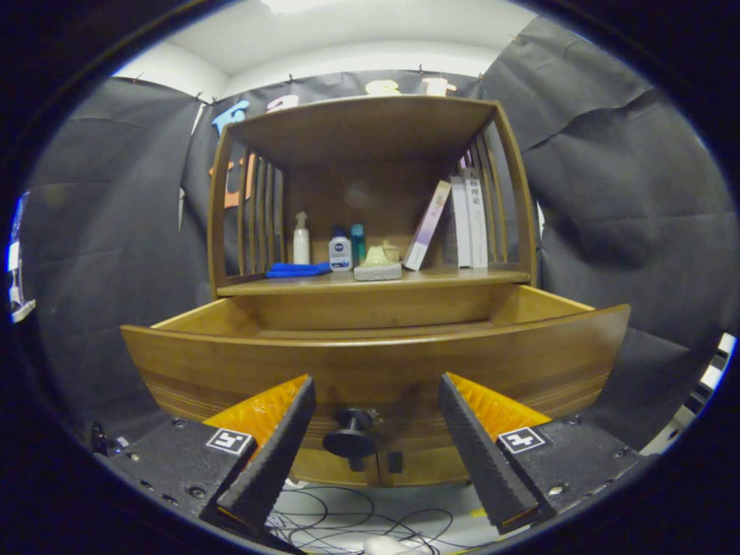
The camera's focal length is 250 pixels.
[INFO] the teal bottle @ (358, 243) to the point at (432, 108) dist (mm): 448
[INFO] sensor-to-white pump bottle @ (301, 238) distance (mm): 671
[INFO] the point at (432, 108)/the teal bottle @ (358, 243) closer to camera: point at (432, 108)
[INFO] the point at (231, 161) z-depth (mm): 1006
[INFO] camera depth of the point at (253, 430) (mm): 75
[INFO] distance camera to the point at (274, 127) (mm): 410
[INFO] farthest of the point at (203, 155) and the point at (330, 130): point at (203, 155)
